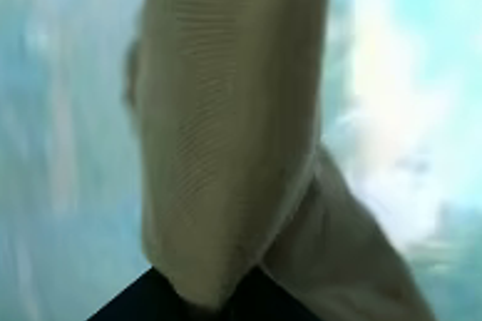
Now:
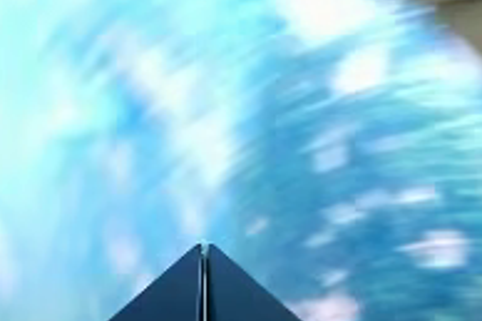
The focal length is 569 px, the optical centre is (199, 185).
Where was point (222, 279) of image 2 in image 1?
on the gripper
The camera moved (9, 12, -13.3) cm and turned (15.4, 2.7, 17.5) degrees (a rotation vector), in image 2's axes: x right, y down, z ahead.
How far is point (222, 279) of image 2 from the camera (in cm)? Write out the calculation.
Match in image 1: it moves with the camera, so can't triangulate
Estimated depth ≈ 16.4 cm
